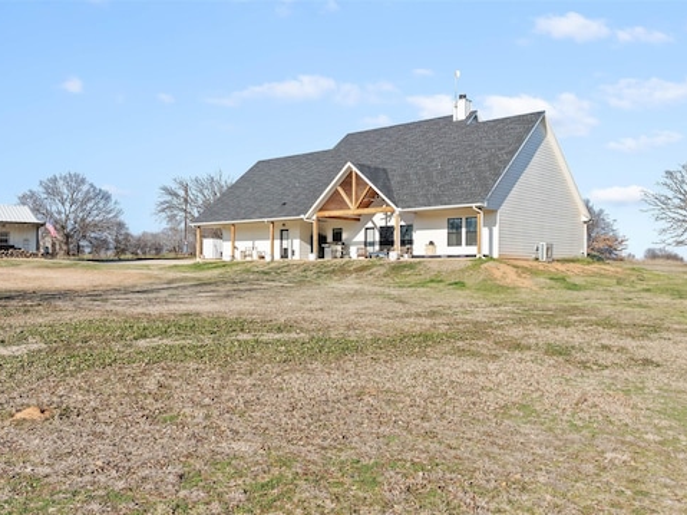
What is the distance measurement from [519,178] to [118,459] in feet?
94.8

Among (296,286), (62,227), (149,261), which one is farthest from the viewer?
(62,227)

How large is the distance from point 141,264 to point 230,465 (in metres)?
38.3

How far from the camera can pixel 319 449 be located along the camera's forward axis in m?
4.20

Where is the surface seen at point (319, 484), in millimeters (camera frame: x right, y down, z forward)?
(-146, 1351, 3587)

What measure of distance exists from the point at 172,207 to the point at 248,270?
142ft

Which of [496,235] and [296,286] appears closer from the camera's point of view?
[296,286]

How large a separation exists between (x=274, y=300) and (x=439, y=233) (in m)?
16.3

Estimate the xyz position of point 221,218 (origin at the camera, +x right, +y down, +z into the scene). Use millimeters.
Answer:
(-7964, -2527, 39059)

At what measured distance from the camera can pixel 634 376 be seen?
7.08 m

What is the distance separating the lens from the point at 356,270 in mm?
27155

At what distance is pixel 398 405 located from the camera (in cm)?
547

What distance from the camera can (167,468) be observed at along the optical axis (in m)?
3.74

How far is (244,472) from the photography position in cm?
372

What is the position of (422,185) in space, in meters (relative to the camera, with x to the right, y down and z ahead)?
(4.07, -3.71, 31.31)

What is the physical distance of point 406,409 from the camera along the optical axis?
5328 mm

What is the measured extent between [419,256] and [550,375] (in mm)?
24206

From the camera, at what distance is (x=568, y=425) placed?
5.03 metres

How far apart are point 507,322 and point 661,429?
22.7 ft

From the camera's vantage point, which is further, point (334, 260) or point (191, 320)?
point (334, 260)

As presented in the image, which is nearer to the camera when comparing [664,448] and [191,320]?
[664,448]

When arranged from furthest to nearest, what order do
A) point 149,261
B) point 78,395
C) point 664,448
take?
point 149,261 → point 78,395 → point 664,448

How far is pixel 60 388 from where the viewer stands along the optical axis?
5.68 metres
